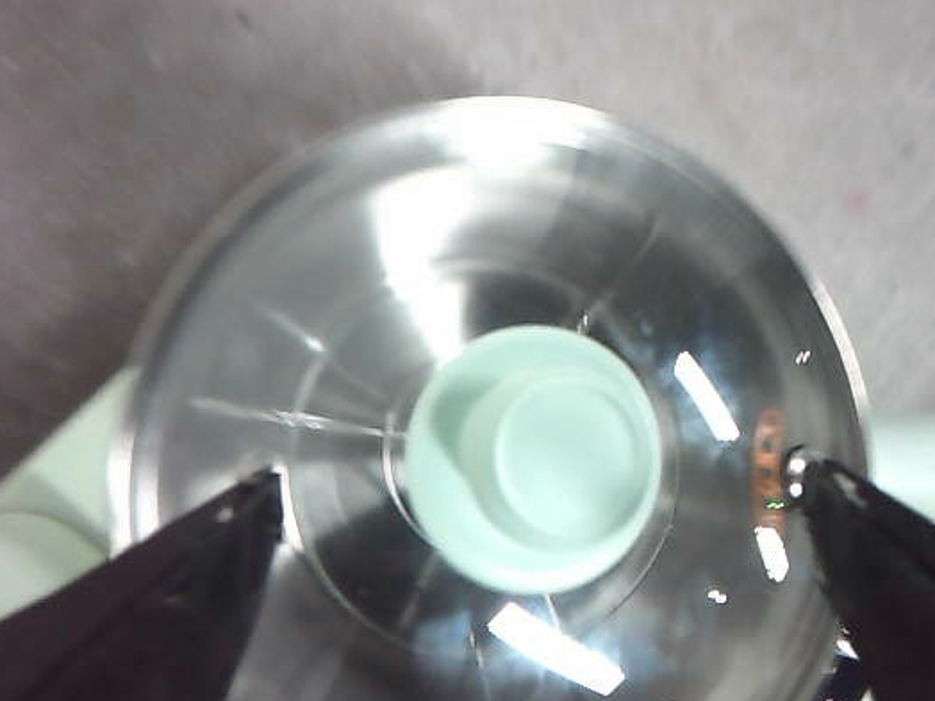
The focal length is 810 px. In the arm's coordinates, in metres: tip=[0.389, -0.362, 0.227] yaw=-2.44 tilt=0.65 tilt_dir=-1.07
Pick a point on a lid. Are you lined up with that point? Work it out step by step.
Lid: at (445, 223)
Where the gripper would land if lowered vertically: (547, 491)
Error right in the picture ≈ -0.017 m
Error up in the picture ≈ 0.062 m
Picture right, in the arm's axes = (cos(yaw), sin(yaw)) = (cos(-2.44), sin(-2.44)) = (-0.764, -0.645)
Picture up, in the arm's axes = (-sin(yaw), cos(yaw)) = (0.645, -0.764)
Move = error right × picture right + error up × picture up = -0.017 × (-0.764, -0.645) + 0.062 × (0.645, -0.764) = (0.053, -0.036) m
Target = tip + move = (0.389, -0.362) + (0.053, -0.036) = (0.442, -0.398) m
Distance to move = √(0.053² + (-0.036)²) = 0.064 m
Lined up (within 0.02 m)? 0.064 ≥ 0.02, so no
